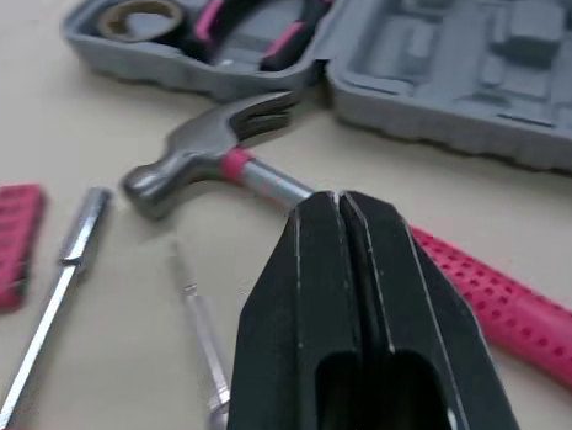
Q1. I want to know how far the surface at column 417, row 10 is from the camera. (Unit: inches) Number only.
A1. 9.4

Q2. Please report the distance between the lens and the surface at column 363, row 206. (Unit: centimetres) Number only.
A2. 8.0

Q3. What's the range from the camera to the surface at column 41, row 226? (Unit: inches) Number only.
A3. 7.9

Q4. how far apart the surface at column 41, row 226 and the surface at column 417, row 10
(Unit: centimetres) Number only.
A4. 20.1

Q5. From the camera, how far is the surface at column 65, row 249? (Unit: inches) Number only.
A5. 7.3

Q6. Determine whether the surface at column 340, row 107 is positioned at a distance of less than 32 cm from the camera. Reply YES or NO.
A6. YES

